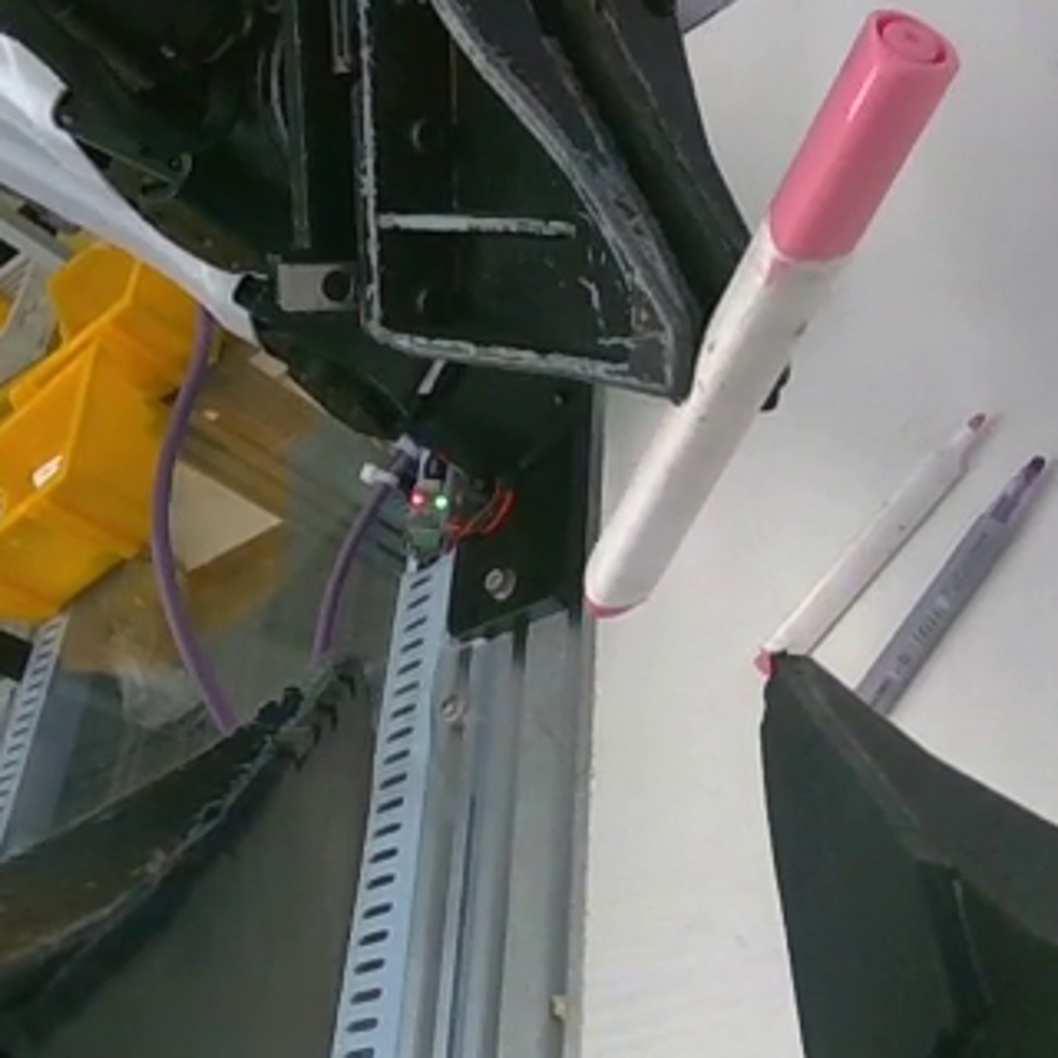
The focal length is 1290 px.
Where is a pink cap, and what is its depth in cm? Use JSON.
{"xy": [881, 104], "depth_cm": 15.3}
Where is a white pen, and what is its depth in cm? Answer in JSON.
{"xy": [910, 507], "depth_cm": 42.1}
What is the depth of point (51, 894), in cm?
7.9
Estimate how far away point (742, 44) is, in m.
0.637
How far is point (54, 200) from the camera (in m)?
0.483
